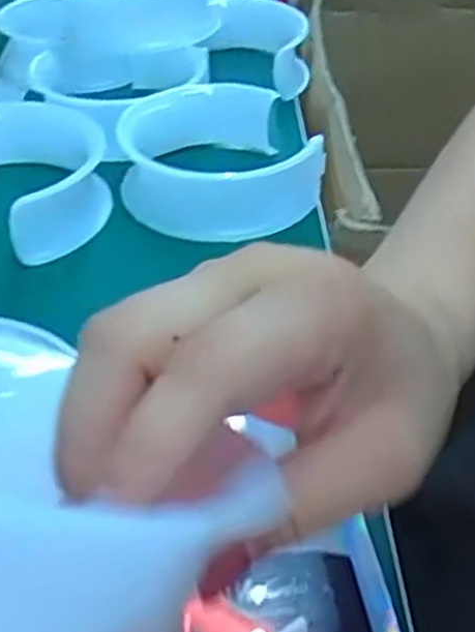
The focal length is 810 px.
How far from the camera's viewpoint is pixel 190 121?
0.63 m

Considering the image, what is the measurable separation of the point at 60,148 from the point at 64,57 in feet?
0.34

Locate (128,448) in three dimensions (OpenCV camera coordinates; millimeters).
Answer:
(-23, 28, 176)

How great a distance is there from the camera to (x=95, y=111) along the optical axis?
2.004 ft

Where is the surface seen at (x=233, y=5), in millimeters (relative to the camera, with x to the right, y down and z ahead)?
(-4, -308, 785)

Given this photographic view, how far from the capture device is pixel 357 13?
90.2 centimetres

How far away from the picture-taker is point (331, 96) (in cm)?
68.2

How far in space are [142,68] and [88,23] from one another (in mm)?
61

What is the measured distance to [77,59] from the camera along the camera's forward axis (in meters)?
0.69

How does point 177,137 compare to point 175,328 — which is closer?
point 175,328

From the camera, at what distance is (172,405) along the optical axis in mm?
176

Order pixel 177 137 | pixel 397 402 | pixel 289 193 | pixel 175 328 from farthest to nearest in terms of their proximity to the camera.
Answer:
1. pixel 177 137
2. pixel 289 193
3. pixel 397 402
4. pixel 175 328

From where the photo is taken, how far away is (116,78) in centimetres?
72.5

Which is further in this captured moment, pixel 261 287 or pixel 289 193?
pixel 289 193

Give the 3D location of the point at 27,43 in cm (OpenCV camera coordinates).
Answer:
(-19.3, -25.0, 72.7)

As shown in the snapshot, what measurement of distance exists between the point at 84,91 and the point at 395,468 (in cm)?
60.2

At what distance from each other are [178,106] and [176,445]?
1.606ft

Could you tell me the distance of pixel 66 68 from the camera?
27.26 inches

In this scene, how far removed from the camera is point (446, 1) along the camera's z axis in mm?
893

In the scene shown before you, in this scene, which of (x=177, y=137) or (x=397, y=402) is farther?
(x=177, y=137)

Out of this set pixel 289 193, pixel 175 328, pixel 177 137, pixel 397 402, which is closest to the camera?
pixel 175 328

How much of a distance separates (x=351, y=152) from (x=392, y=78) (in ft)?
1.26

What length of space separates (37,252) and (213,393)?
1.253 ft
